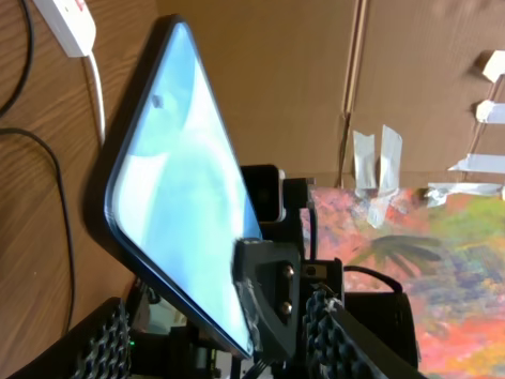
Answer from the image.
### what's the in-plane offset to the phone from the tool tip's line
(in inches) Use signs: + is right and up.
-0.4, 0.9

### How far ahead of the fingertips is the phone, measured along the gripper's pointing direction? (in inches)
0.5

